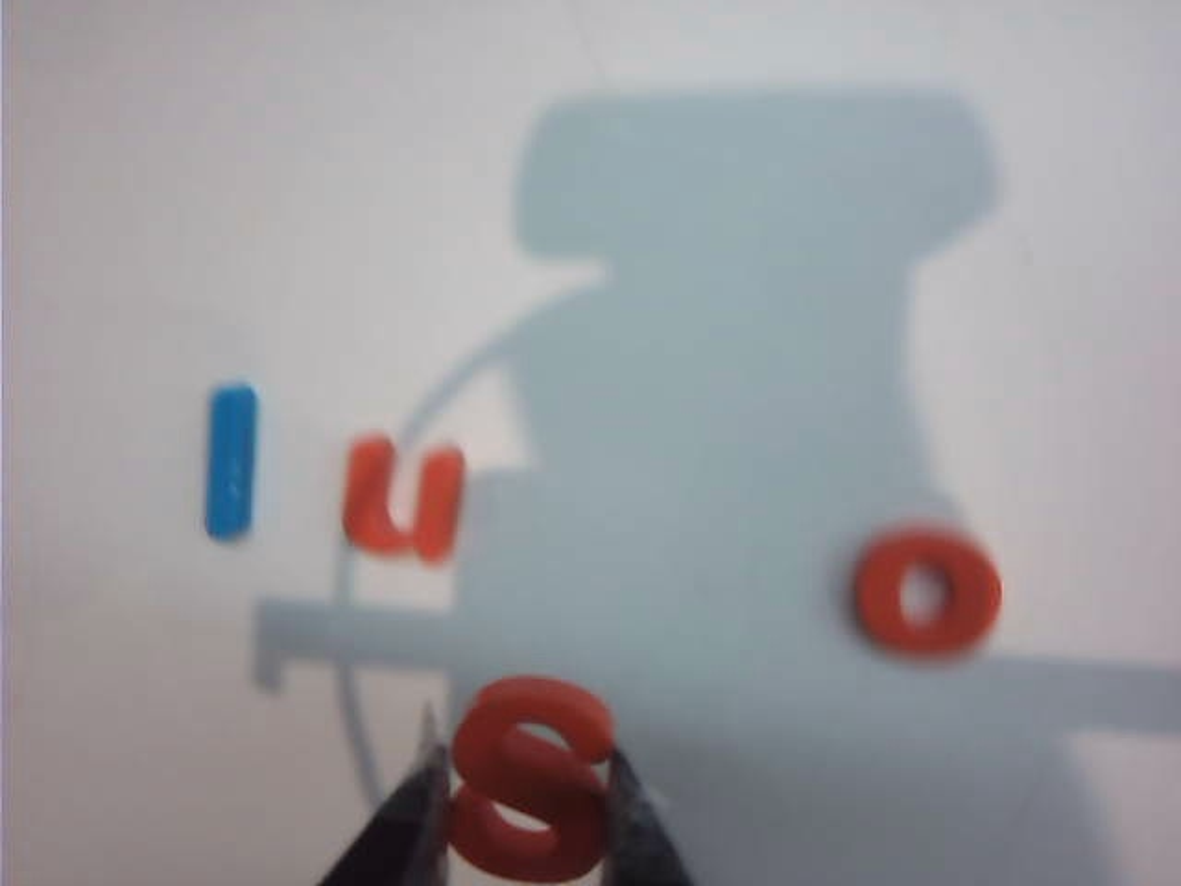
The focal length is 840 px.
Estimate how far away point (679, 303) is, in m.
0.153
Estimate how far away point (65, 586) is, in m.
0.179
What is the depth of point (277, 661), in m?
0.172
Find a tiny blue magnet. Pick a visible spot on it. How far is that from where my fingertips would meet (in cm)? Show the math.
Where the fingertips would meet: pixel (522, 767), depth: about 9.6 cm
Tiny blue magnet: pixel (231, 405), depth: about 16.4 cm
Forward = object depth - fingertip depth = 16.4 - 9.6 = 6.8 cm
Right of the fingertips: about -6.3 cm
Down from the fingertips: about -4.4 cm
Distance = sqrt(forward^2 + right^2 + down^2) = sqrt(6.8^2 + (-6.3)^2 + (-4.4)^2) = 10.3 cm
